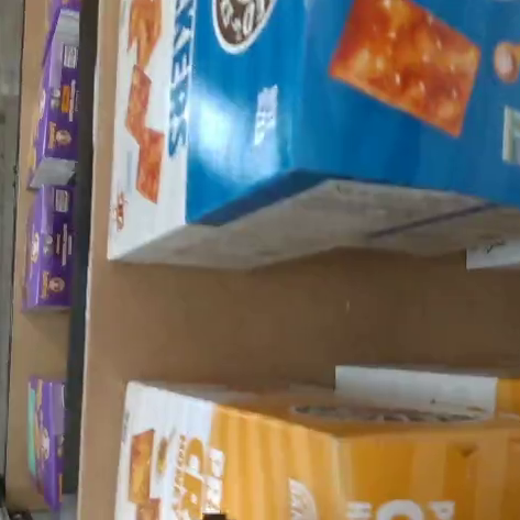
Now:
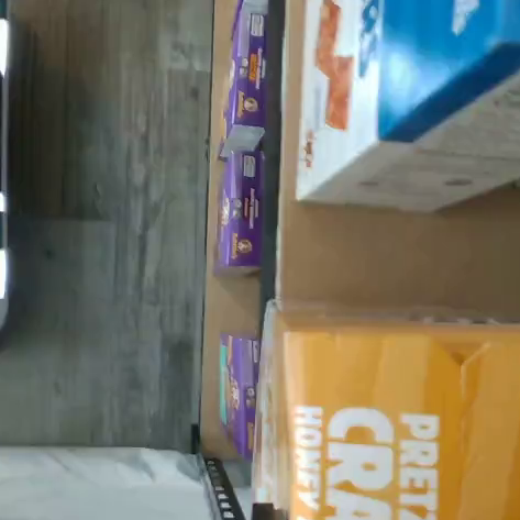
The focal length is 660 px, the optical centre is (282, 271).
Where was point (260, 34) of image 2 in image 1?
[73, 66]
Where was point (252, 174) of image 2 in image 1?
[65, 209]
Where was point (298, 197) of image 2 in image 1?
[109, 256]
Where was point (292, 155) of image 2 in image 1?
[104, 214]
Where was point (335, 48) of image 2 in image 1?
[146, 119]
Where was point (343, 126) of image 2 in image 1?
[153, 199]
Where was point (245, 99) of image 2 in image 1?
[57, 131]
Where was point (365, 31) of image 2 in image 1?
[175, 112]
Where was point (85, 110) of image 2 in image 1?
out of view
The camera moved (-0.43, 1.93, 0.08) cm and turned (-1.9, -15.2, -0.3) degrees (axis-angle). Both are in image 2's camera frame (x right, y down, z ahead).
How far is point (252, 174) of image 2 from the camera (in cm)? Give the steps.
In image 1: (65, 209)
Lens distortion: small
Without the rotation = (65, 209) rotated by (1.9, 15.2, 0.3) degrees = (247, 190)
Parallax in y = 190 - 174 = 16 px
Pixels from centre = 190 - 271 = -81 px
Depth = (focal length · move down - pixels from centre · move ahead) / parallax = (660 · 1.93 - (-81) · 0.08) / 16 = (1273.8 - (-6.48)) / 16 = 1280.28 / 16 = 80.0 cm
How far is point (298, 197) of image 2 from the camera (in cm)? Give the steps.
In image 1: (109, 256)
Lens distortion: small
Without the rotation = (109, 256) rotated by (1.9, 15.2, 0.3) degrees = (288, 234)
Parallax in y = 234 - 197 = 37 px
Pixels from centre = 234 - 271 = -37 px
Depth = (focal length · move down - pixels from centre · move ahead) / parallax = (660 · 1.93 - (-37) · 0.08) / 37 = (1273.8 - (-2.96)) / 37 = 1276.76 / 37 = 34.5 cm
